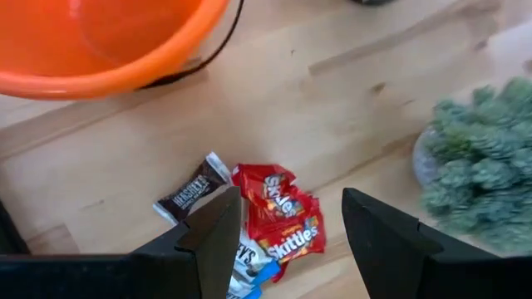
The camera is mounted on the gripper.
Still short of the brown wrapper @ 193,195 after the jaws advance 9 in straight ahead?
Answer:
no
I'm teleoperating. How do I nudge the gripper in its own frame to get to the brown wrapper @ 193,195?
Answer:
left 3.1 in, down 2.5 in, forward 4.6 in
